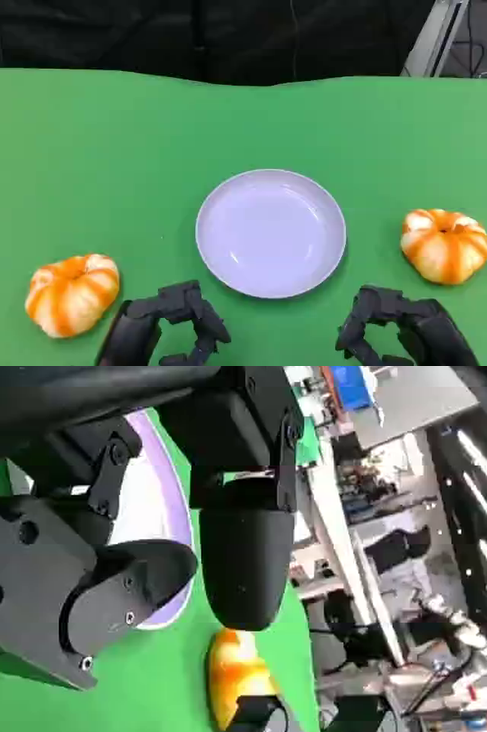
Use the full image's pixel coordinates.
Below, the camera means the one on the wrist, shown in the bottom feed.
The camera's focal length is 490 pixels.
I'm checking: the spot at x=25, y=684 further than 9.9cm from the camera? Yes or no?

Yes.

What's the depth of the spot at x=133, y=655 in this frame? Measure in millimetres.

About 320mm.

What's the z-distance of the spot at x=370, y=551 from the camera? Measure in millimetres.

About 3718mm.

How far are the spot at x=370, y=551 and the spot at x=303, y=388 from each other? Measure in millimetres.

About 2713mm.

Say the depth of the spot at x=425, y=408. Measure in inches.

About 56.8in.

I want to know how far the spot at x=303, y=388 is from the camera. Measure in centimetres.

About 116.5cm.

